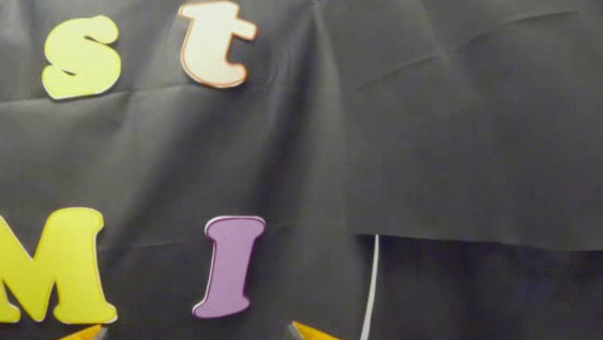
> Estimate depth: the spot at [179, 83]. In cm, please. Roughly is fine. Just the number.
73
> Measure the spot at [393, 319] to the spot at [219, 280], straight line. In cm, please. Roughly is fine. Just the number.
45
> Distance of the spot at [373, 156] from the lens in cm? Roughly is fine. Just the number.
74
